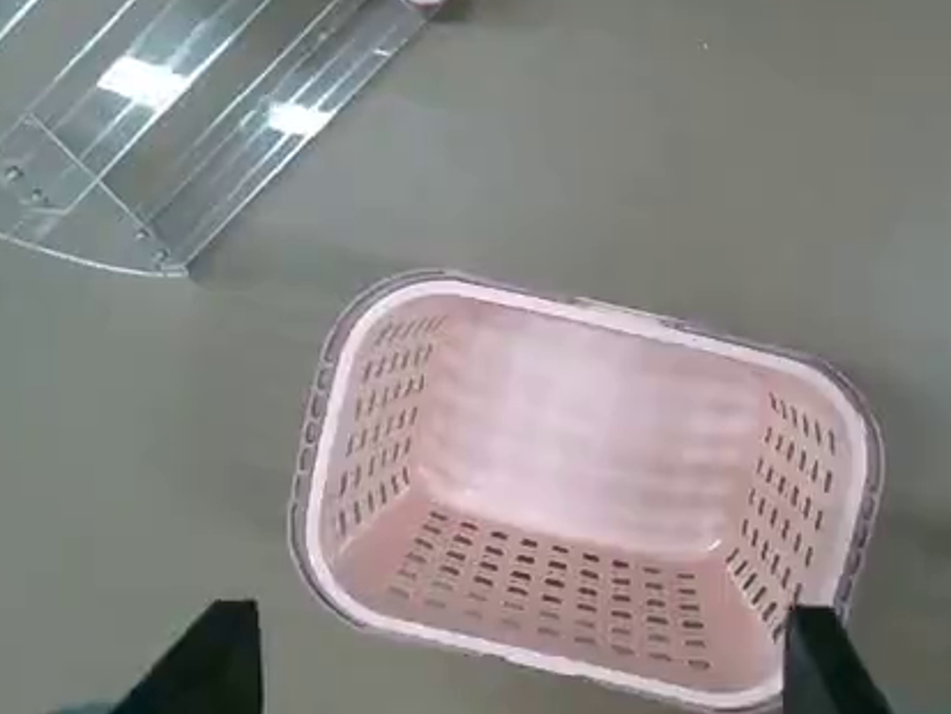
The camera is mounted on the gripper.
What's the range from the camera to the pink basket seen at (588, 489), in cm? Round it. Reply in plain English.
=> The distance from the camera to the pink basket seen at (588, 489) is 64cm.
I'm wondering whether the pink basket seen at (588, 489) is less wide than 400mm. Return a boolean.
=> true
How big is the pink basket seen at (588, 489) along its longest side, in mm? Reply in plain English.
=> End to end, the pink basket seen at (588, 489) spans about 296mm.
